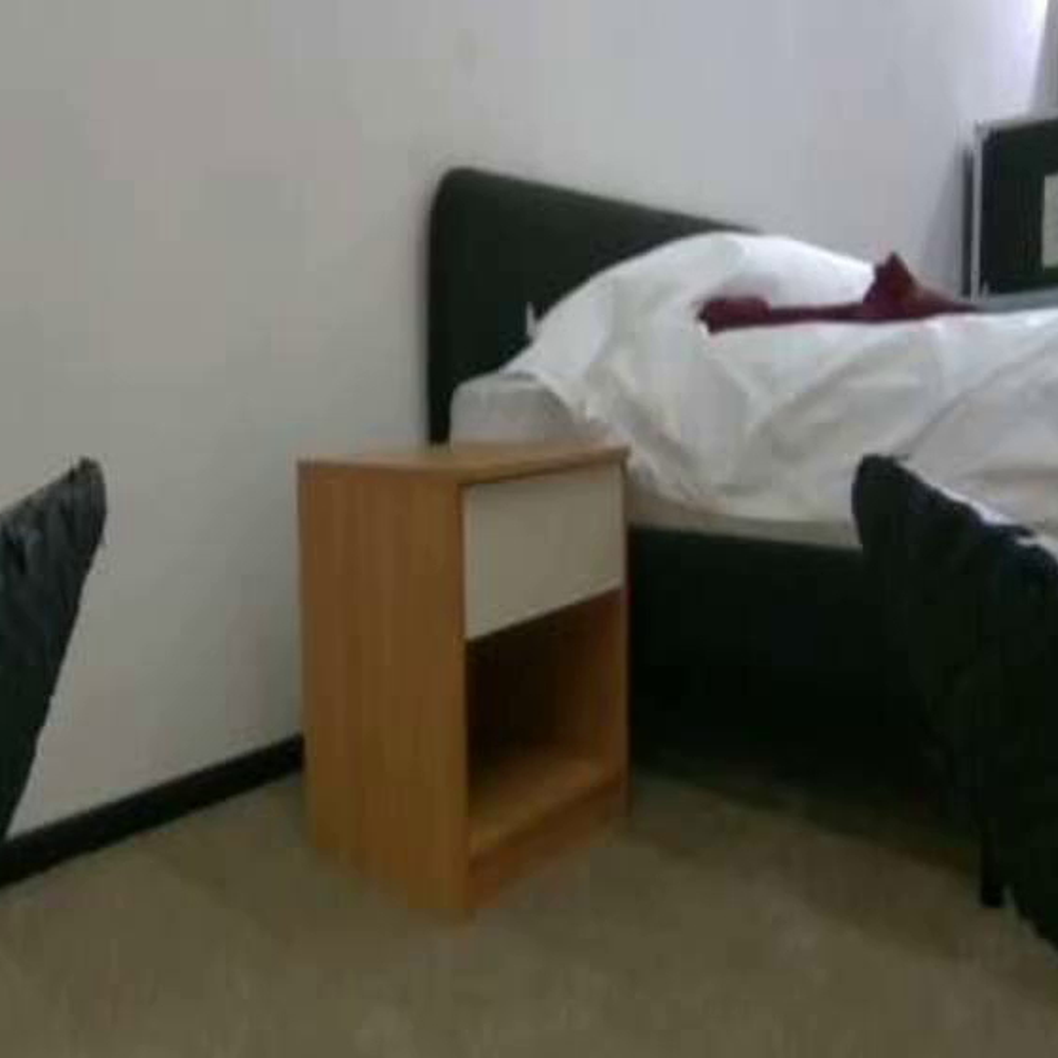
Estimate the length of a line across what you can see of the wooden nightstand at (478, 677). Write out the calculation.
Real span ≈ 48.3 cm
Endpoints: (303, 680), (626, 676)
Span in pixels = √((626 - 303)² + (680 - 676)²) = 323 px
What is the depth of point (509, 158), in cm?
191.8
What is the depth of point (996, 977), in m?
1.019
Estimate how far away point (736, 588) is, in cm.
133.7
